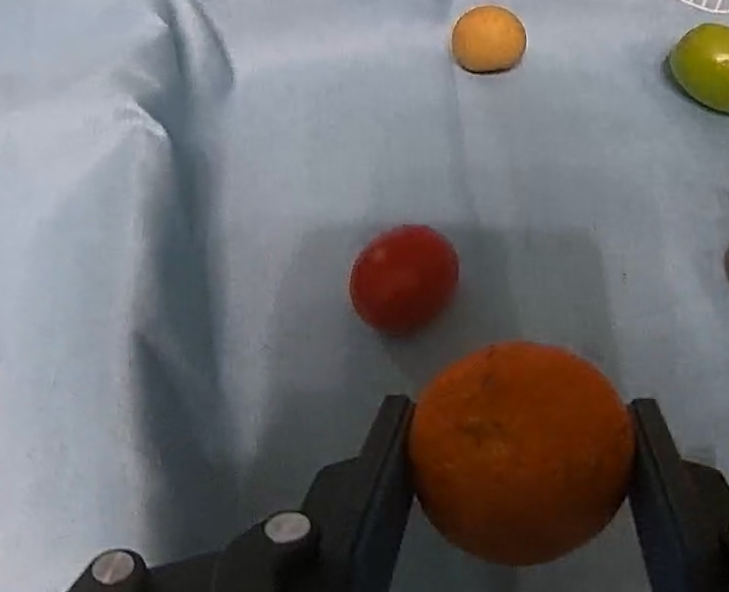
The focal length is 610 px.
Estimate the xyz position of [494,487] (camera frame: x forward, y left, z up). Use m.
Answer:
(0.091, -0.019, -0.030)

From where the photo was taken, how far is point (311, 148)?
0.188 metres

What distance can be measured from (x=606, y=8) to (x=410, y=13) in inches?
3.15

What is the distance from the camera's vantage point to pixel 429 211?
176 mm

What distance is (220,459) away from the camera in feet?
0.451

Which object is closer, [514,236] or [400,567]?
[400,567]

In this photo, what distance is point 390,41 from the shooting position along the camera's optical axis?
0.206 metres

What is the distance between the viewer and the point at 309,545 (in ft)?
0.257

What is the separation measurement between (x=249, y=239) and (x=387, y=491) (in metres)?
0.099

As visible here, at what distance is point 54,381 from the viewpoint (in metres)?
0.144

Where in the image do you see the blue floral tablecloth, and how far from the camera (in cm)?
[181, 110], 17.7 cm

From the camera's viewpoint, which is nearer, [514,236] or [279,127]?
[514,236]

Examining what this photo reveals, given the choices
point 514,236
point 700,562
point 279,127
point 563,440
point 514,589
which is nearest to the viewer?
point 700,562

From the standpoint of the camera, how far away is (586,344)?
154mm

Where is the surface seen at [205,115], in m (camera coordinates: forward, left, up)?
(0.190, 0.055, 0.057)

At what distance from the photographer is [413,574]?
0.419ft

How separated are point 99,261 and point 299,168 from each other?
70 millimetres

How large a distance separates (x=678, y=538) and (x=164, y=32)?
7.43 inches
